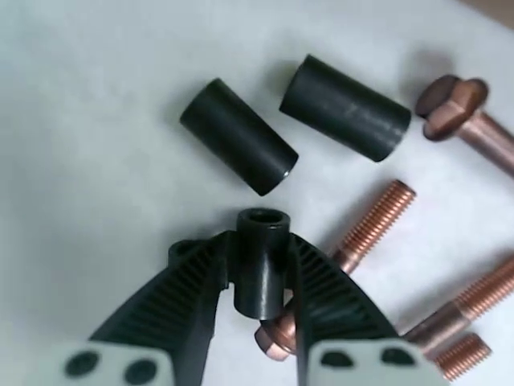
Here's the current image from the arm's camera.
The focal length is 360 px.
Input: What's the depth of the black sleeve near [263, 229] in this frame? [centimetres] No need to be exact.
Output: The camera is 11 centimetres from the black sleeve near [263, 229].
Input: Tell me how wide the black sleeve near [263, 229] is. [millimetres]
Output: Around 16 millimetres across.
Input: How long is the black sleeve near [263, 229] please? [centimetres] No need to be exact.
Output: Roughly 4 centimetres at its longest.
